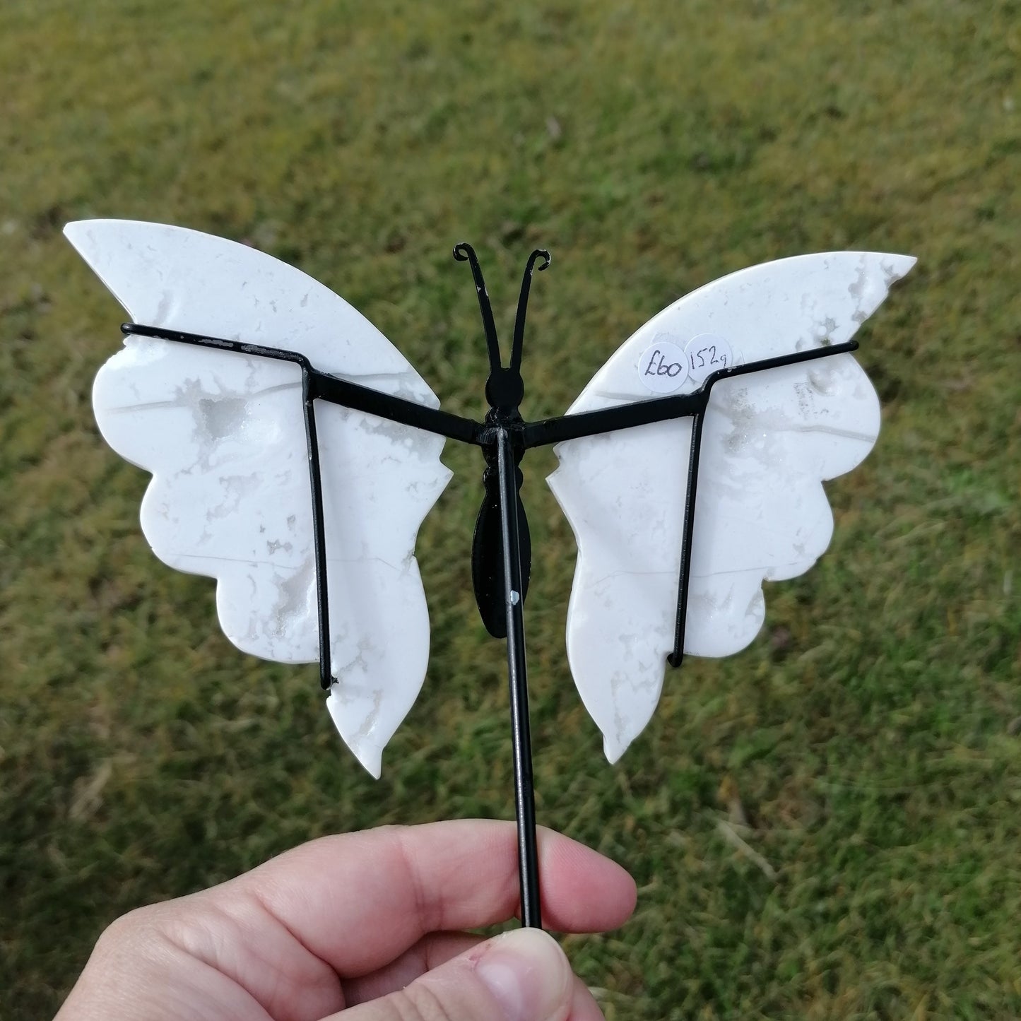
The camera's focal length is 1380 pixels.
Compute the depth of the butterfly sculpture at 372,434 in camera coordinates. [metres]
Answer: 0.255
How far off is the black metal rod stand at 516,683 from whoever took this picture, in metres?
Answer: 0.245
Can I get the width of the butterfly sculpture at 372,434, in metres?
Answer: 0.138
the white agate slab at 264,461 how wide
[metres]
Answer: 0.058
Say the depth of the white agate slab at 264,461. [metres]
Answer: 0.251
